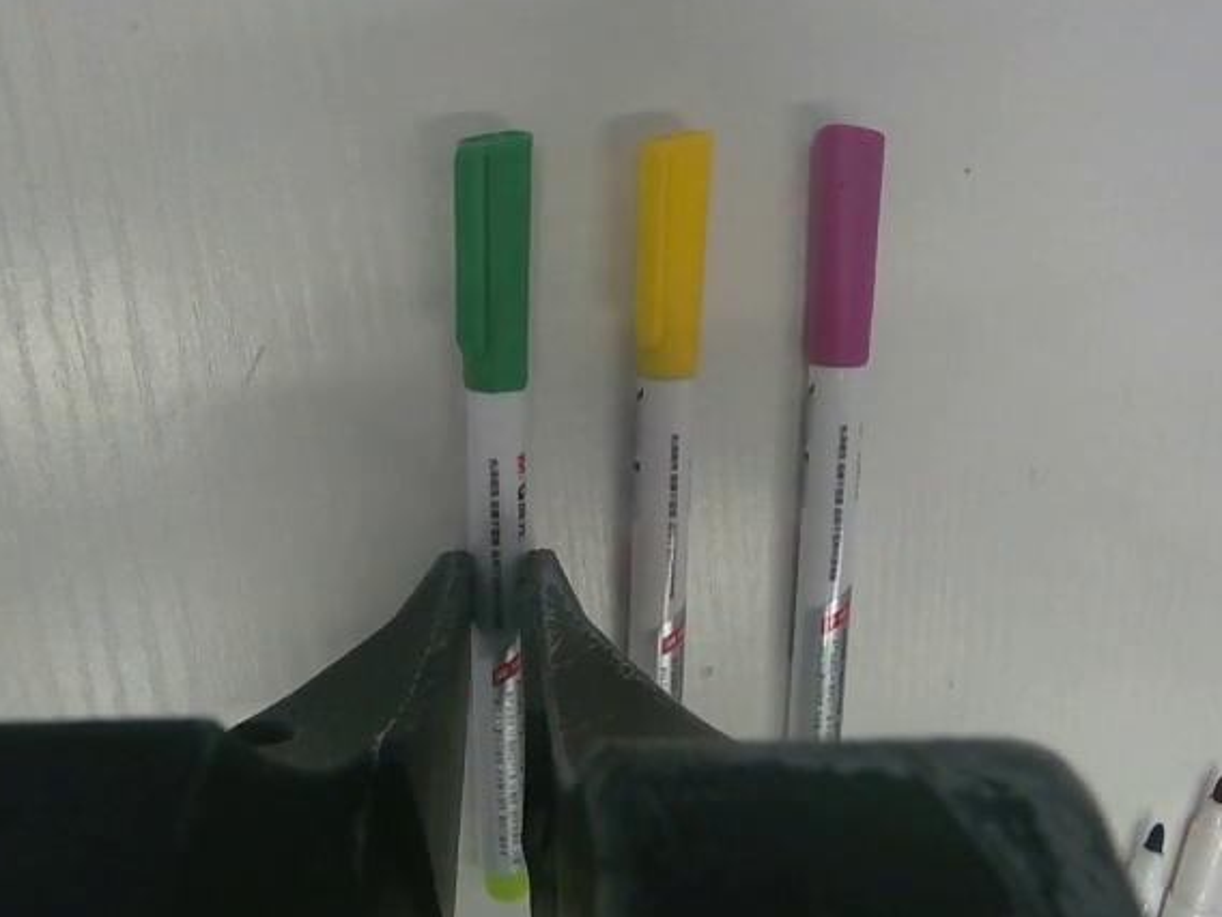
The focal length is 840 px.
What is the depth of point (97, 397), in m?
0.130
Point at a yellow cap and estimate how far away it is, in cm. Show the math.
Pixel: (674, 162)
Opposite edges: (669, 378), (676, 135)
Size in the image = √((676 − 669)² + (378 − 135)²) = 243 px
True size ≈ 4.0 cm
Depth = focal length × true size / size in the image = 840 × 4.0 / 243 = 13.8 cm
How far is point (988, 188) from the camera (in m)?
0.160
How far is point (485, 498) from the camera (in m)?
0.140
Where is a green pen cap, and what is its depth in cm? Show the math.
Pixel: (493, 162)
Opposite edges: (492, 134), (492, 392)
Size in the image = 392 − 134 = 258 px
True size ≈ 4.0 cm
Depth = focal length × true size / size in the image = 840 × 4.0 / 258 = 13.0 cm
